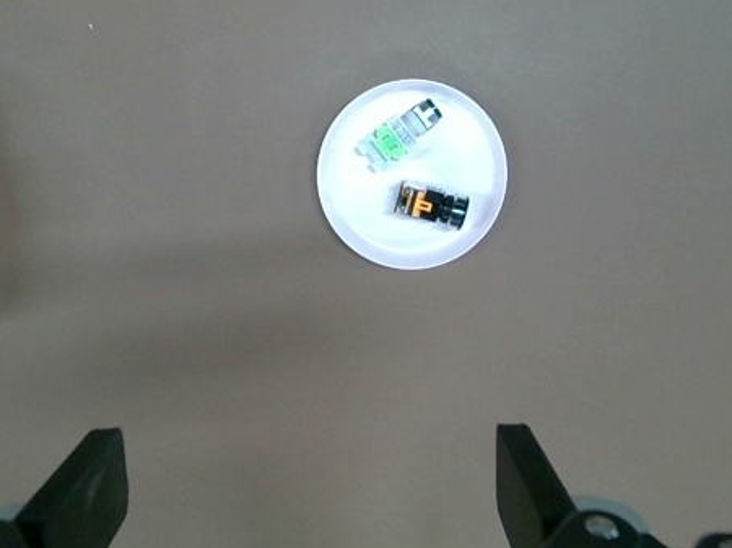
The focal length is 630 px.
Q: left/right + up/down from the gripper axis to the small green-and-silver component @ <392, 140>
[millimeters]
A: right: 53 mm, up: 74 mm
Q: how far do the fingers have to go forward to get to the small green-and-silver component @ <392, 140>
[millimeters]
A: 441 mm
